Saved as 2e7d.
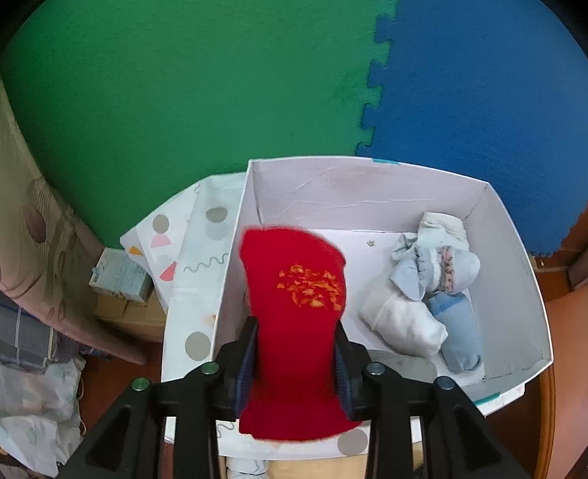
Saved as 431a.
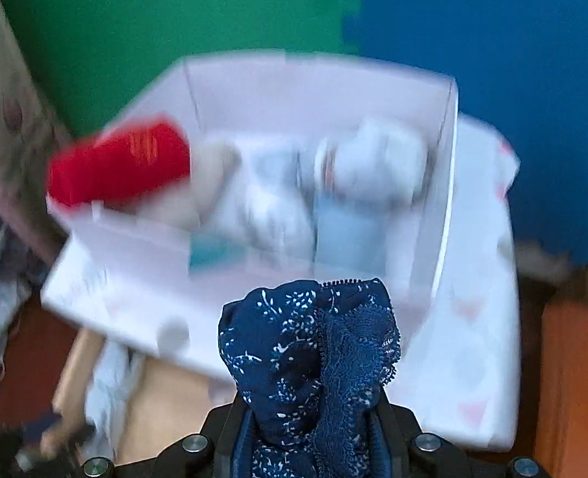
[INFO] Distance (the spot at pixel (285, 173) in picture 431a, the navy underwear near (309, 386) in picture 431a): 211 millimeters
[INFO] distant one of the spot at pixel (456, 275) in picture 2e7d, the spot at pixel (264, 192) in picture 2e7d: the spot at pixel (264, 192) in picture 2e7d
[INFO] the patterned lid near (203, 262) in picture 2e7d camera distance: 267 millimeters
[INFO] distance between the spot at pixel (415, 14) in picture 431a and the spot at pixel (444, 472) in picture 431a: 427 millimeters
